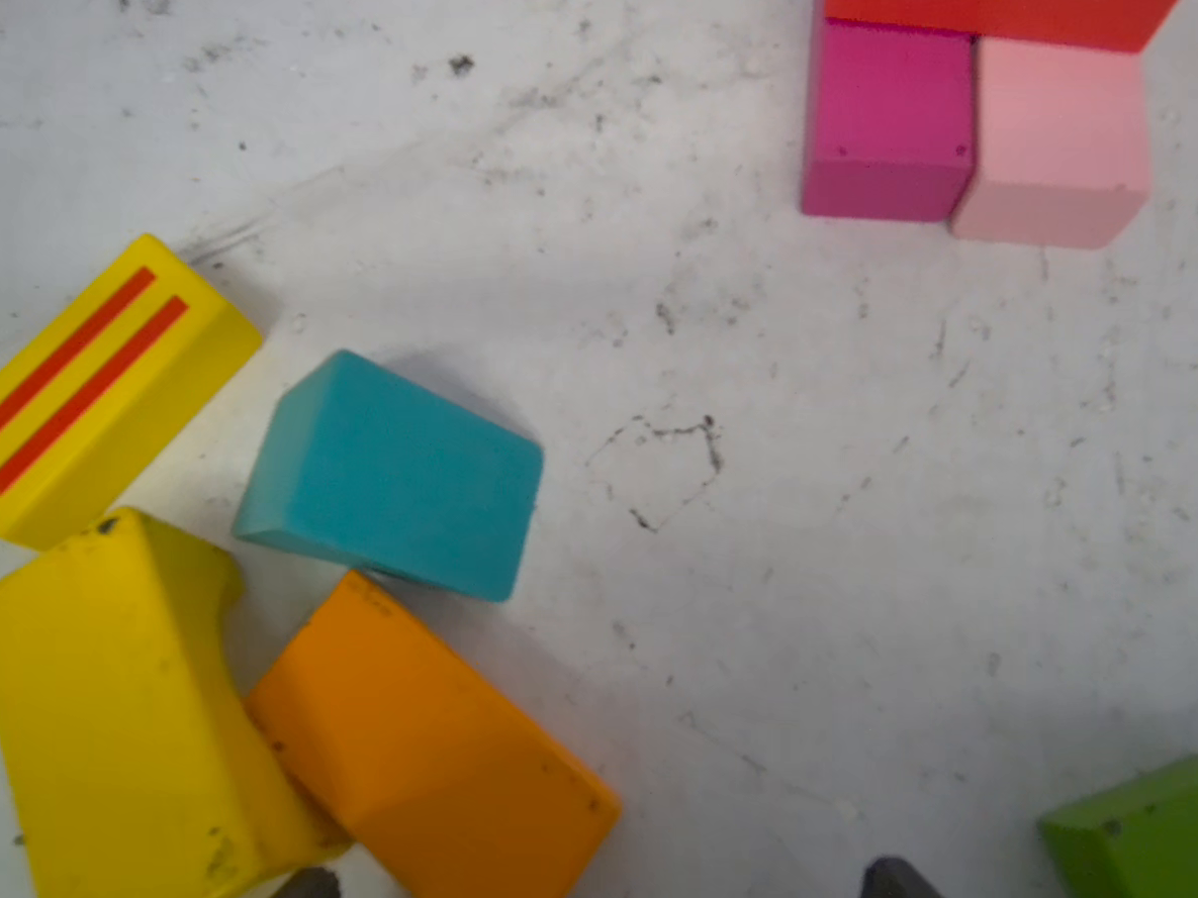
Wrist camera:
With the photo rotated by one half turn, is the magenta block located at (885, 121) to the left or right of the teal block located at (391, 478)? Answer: left
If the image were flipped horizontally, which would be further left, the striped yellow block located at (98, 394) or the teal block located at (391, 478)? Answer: the teal block
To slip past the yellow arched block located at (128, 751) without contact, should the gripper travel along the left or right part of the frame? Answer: right
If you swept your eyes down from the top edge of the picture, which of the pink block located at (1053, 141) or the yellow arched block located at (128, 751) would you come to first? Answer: the pink block
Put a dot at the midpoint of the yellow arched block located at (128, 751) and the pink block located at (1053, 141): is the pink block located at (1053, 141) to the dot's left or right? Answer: right
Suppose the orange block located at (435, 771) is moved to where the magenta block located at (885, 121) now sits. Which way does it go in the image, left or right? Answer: right
